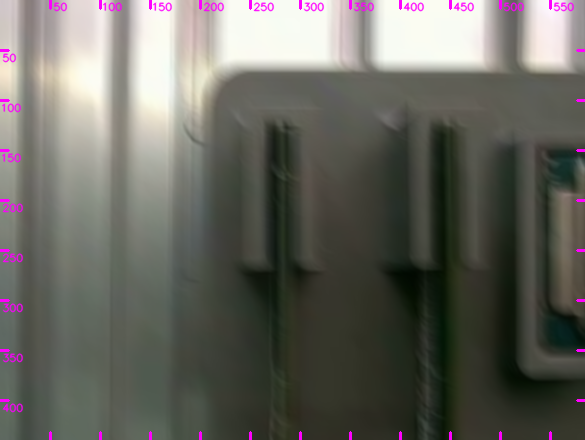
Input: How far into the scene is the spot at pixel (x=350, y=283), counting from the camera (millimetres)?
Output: 182 millimetres
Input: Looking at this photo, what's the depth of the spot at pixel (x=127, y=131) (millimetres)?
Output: 190 millimetres
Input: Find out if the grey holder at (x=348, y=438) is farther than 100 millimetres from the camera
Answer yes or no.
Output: yes
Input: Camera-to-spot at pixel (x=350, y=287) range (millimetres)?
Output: 182 millimetres
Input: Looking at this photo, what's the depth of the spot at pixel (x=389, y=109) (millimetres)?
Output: 187 millimetres
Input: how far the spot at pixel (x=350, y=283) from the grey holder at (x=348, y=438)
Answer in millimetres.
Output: 38 millimetres
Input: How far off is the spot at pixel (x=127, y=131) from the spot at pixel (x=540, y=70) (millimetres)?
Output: 106 millimetres
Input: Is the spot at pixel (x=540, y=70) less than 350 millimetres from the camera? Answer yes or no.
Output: yes
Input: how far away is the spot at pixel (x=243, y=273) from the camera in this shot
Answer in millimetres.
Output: 181 millimetres
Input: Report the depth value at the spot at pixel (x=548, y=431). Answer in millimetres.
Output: 183 millimetres
